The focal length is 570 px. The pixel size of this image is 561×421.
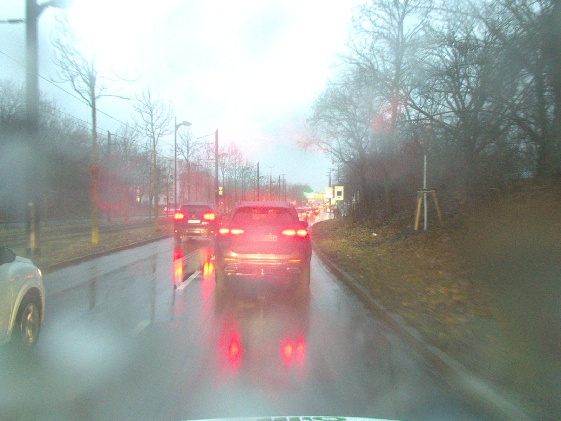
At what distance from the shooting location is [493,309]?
702 centimetres

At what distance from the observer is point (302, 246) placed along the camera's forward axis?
32.8ft

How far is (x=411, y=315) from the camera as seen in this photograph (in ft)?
24.1

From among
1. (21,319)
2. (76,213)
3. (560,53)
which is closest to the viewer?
(21,319)

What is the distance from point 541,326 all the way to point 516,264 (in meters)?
3.10

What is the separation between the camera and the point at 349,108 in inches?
1169

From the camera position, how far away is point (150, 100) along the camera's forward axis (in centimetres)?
2946

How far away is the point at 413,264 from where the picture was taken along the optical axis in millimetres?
12207

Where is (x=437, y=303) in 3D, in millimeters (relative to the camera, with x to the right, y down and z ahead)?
(2185, 1235, 7948)

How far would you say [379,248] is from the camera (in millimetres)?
16766

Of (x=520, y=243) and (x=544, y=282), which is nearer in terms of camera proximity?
(x=544, y=282)

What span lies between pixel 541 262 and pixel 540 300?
73.0 inches

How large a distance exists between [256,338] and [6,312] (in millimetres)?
5244

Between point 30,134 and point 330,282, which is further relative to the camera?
point 30,134

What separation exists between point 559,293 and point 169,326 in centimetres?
483

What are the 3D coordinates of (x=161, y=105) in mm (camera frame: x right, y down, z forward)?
(-6275, -5308, 29845)

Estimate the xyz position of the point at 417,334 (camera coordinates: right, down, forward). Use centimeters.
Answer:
(157, 136, 653)

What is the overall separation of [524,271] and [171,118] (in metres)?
23.9

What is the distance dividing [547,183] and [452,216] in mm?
7129

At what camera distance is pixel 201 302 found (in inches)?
384

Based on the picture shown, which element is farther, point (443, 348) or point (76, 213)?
point (76, 213)

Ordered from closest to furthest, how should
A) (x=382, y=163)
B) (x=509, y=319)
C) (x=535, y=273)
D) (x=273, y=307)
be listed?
(x=509, y=319) < (x=535, y=273) < (x=273, y=307) < (x=382, y=163)

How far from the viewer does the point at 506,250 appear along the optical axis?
9002 millimetres
